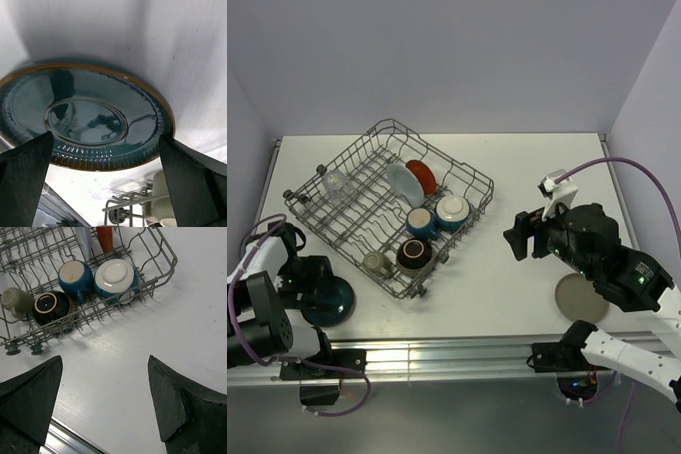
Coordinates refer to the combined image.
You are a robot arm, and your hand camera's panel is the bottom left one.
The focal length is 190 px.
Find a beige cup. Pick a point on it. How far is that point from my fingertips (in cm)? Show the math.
Where the fingertips would meet: at (104, 361), depth ≈ 14.9 cm
Beige cup: at (14, 299), depth ≈ 45.8 cm
Forward = object depth - fingertip depth = 45.8 - 14.9 = 30.9 cm
Right of the fingertips ≈ -22.9 cm
Down from the fingertips ≈ -10.9 cm
Straight-line distance = √(forward² + right² + down²) = √(30.9² + (-22.9)² + (-10.9)²) = 40.0 cm
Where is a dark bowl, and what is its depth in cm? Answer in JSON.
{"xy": [50, 305], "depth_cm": 42.7}
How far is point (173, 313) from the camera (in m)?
0.46
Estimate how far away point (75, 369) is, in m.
0.45
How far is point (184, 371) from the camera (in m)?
0.42
